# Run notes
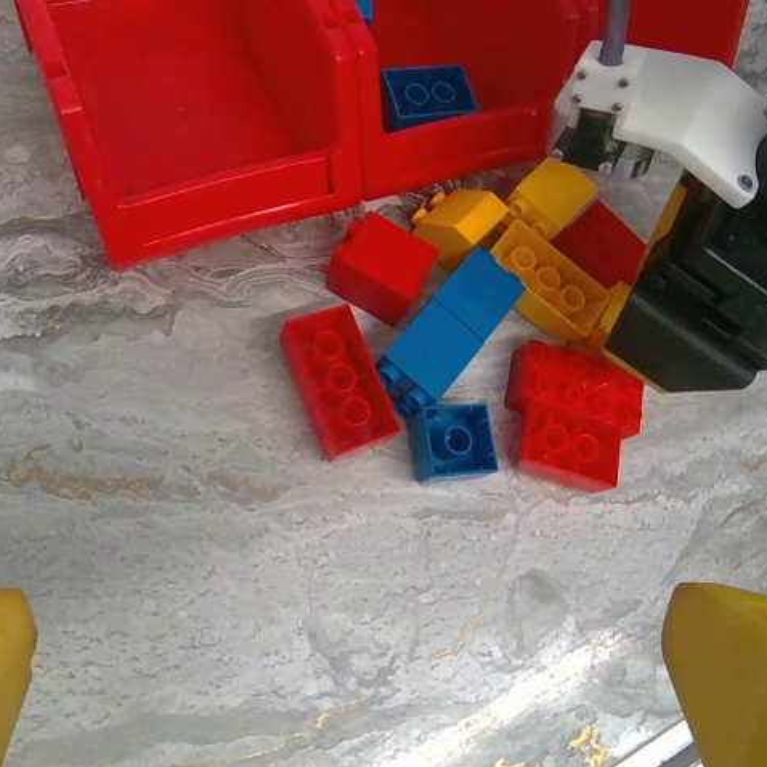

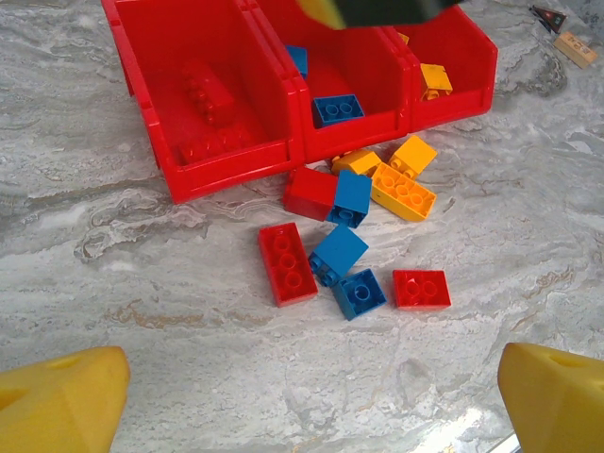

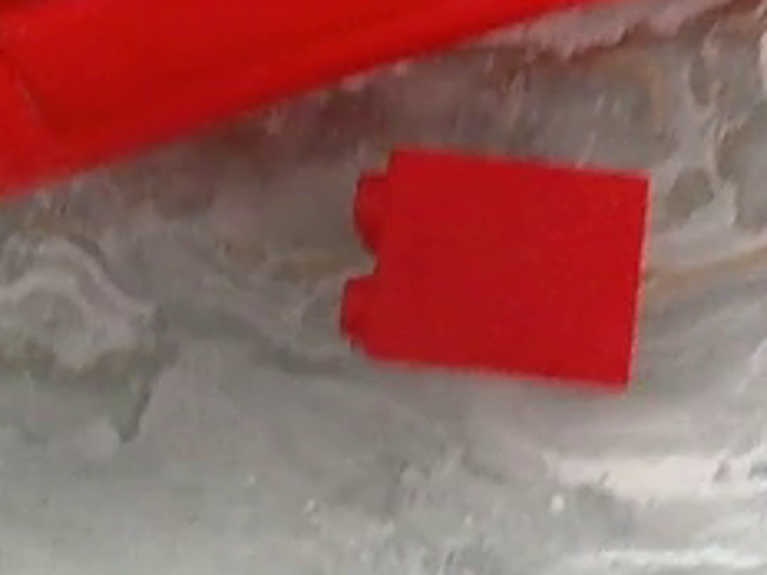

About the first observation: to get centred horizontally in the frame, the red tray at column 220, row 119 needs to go right.
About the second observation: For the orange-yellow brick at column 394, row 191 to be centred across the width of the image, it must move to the left.
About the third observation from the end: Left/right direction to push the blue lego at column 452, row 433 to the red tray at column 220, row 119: left.
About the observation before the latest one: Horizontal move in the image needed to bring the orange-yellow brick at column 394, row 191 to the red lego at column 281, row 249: left.
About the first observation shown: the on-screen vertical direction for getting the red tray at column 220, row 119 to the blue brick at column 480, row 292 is down
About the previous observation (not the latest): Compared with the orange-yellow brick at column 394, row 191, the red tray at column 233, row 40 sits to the left in the photo.
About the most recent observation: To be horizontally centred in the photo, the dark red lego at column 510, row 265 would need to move left.
